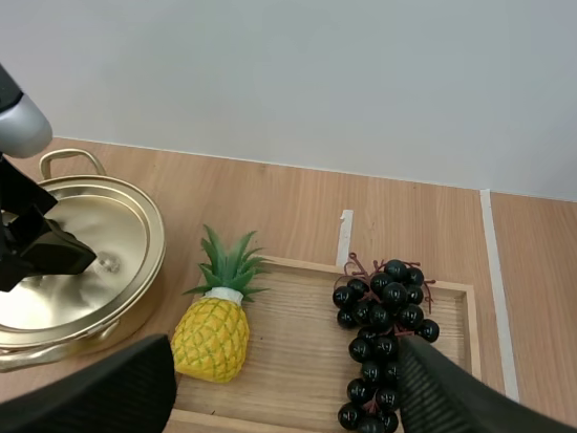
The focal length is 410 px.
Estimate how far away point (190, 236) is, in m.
0.438
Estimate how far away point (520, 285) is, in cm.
42.4
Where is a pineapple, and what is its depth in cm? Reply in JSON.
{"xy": [209, 344], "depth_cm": 30.5}
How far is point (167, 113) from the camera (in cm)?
46.1
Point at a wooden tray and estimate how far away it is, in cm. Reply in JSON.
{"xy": [285, 395], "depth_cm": 34.2}
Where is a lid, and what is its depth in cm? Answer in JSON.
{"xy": [48, 309], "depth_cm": 30.6}
